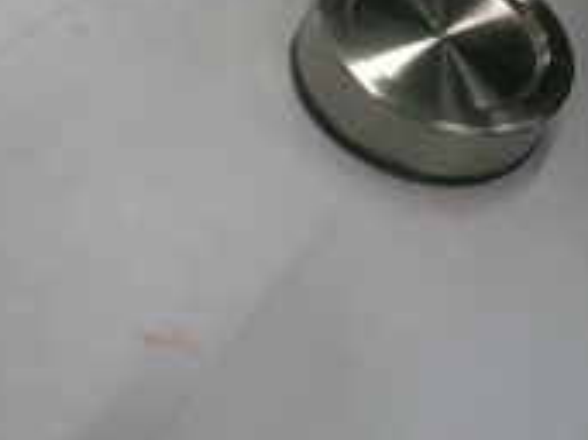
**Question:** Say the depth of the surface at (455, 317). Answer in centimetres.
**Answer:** 17.4 centimetres

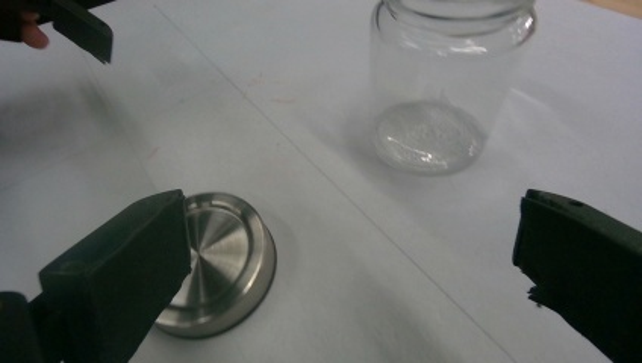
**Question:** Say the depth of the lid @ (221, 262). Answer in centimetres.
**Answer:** 16.0 centimetres

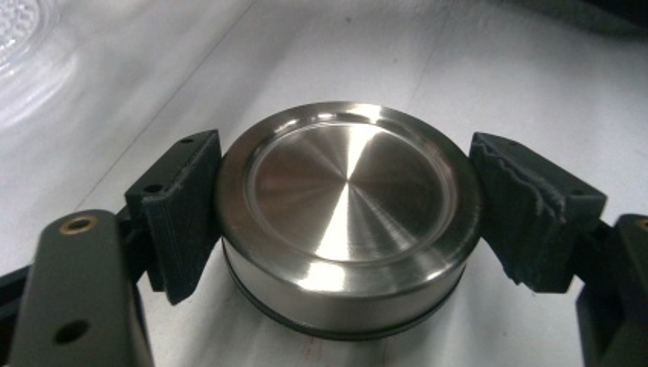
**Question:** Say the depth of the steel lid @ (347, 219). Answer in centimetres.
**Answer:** 8.7 centimetres

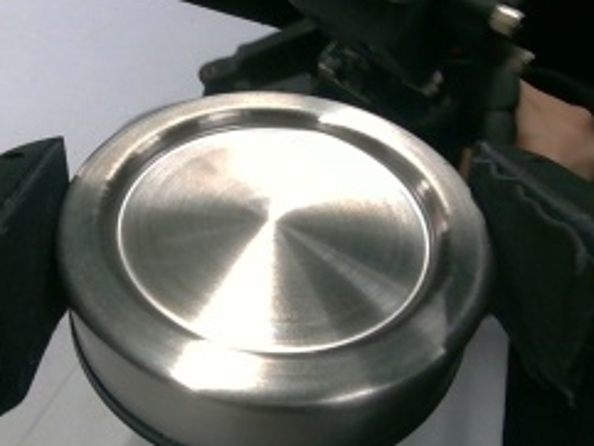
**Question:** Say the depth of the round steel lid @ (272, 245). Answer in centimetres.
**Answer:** 9.4 centimetres

